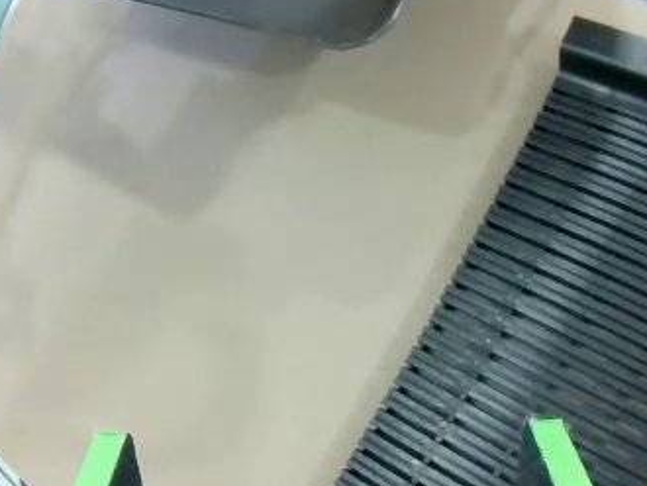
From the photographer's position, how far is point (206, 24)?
0.661 m

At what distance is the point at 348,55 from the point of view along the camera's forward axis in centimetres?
58.9

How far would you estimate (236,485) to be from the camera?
0.504 m

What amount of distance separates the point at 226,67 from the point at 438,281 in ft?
0.943

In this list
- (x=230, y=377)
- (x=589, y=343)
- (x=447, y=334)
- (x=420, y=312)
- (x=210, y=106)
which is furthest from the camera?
(x=210, y=106)

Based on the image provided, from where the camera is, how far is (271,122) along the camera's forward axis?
23.40 inches

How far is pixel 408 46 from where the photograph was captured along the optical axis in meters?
0.569

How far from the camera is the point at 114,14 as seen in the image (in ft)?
2.361

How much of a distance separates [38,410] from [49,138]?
282 mm

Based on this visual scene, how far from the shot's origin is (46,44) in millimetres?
752

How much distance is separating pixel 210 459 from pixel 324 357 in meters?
0.119

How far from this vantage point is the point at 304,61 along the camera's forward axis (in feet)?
1.977

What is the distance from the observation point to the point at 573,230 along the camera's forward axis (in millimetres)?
450

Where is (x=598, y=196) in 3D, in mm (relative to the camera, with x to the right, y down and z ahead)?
(184, -31, 450)

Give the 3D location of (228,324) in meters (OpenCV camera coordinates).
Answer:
(-0.074, 0.064, 0.550)

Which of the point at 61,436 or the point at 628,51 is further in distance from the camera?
the point at 61,436

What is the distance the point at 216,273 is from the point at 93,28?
0.347m

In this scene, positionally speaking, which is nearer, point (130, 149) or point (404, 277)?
point (404, 277)

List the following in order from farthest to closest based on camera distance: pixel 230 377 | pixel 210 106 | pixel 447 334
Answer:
pixel 210 106, pixel 230 377, pixel 447 334

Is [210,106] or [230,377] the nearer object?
[230,377]

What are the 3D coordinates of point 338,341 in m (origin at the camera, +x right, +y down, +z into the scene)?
(0.011, 0.072, 0.511)

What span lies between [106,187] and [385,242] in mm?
280

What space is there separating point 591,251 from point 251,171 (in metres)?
0.283
